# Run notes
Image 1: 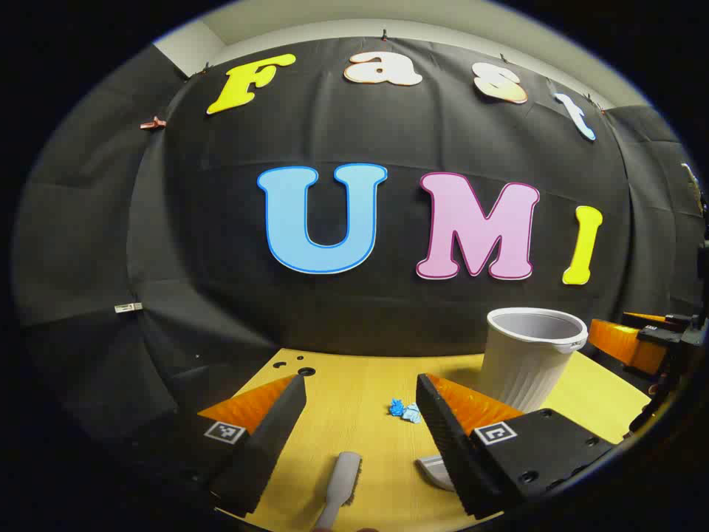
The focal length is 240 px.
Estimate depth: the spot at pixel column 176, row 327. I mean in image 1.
Close to 54.9 centimeters.
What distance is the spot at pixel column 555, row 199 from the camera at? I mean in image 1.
The spot at pixel column 555, row 199 sits about 47.6 centimeters away.
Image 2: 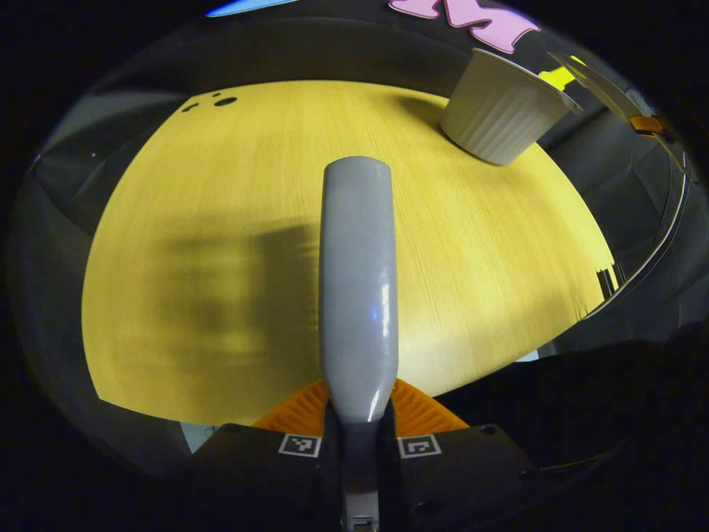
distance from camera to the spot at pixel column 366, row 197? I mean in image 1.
Maybe 52.5 centimeters.
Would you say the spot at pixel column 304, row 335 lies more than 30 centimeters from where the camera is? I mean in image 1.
Yes.
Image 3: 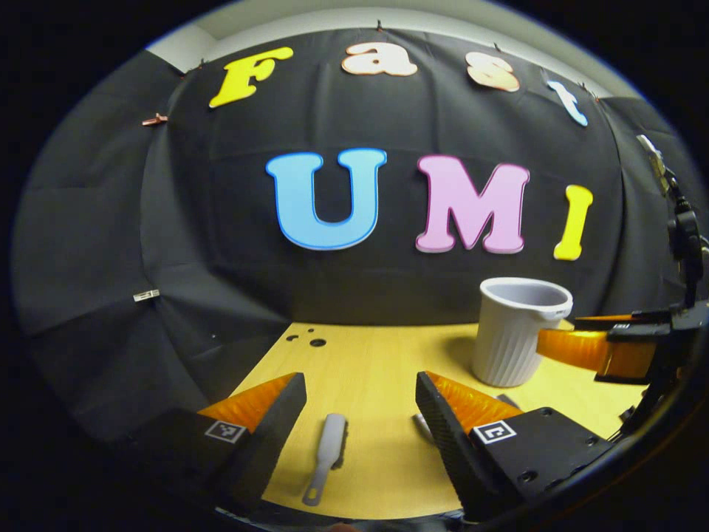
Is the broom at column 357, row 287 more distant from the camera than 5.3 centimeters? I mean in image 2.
Yes.
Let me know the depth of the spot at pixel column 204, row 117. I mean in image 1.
Roughly 49.6 centimeters from the viewpoint.
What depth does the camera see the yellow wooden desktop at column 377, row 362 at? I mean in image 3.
Its depth is about 41.8 centimeters.
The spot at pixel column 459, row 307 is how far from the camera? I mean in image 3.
It's roughly 50.7 centimeters from the lens.
